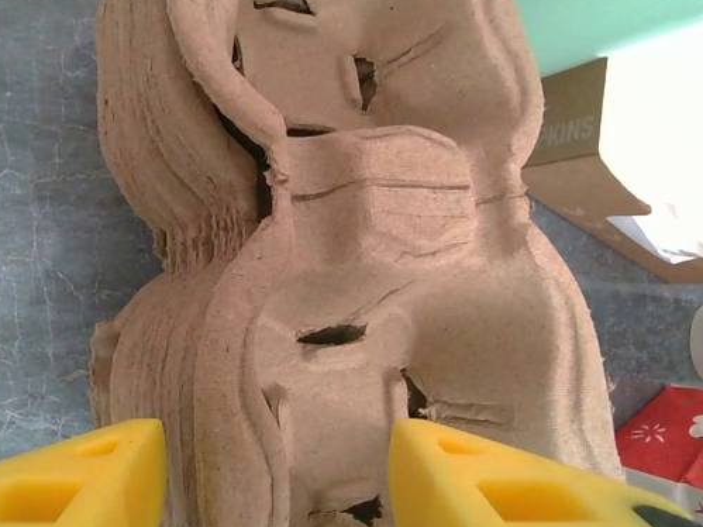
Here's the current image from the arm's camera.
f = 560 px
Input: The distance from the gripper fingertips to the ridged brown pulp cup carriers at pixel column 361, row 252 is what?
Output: Measured at the fingertips, my distance to the ridged brown pulp cup carriers at pixel column 361, row 252 is 1.6 inches.
